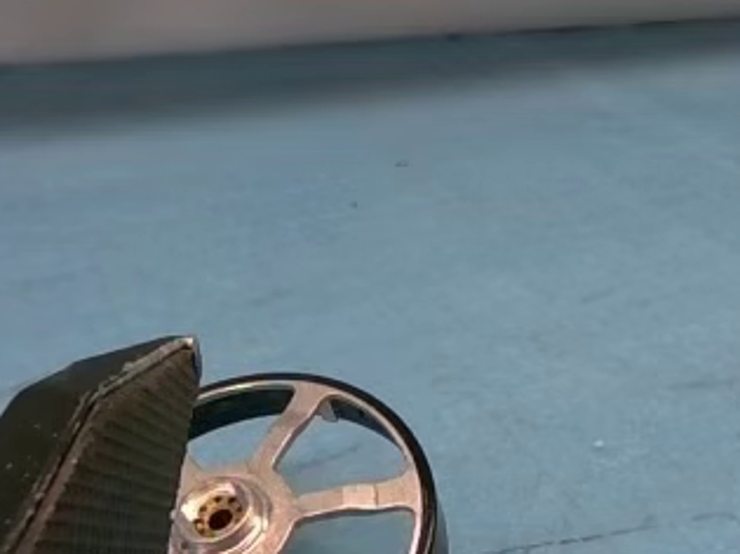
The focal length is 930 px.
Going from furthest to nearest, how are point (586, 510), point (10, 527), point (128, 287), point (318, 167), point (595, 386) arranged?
point (318, 167), point (128, 287), point (595, 386), point (586, 510), point (10, 527)

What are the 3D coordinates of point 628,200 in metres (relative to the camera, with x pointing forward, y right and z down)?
(0.399, 0.113, -0.033)

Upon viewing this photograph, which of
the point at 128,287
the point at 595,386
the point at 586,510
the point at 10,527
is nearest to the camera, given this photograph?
the point at 10,527

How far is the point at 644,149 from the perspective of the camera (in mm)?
455

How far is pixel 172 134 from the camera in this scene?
1.547 ft

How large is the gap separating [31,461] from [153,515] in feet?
0.066

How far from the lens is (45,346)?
0.307m

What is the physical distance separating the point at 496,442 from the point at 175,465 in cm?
17.0

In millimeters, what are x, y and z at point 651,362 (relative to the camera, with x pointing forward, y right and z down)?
(288, 89, 27)

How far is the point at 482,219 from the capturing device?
1.257 ft

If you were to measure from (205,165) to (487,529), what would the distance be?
0.263m

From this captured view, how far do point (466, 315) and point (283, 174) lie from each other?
14.4 centimetres

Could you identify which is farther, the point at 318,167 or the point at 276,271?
the point at 318,167

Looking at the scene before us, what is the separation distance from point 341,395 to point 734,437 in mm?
119

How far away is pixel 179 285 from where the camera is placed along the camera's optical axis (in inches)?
13.41

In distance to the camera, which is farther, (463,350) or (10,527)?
(463,350)

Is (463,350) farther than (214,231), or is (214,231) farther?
(214,231)

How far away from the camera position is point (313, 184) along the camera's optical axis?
41.8 cm

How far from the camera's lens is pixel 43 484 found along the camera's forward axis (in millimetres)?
71

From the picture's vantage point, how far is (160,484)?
0.093 meters

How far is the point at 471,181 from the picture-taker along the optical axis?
1.374 ft

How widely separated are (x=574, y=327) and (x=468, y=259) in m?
0.059

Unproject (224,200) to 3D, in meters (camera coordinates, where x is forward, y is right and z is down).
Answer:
(0.403, -0.062, -0.033)
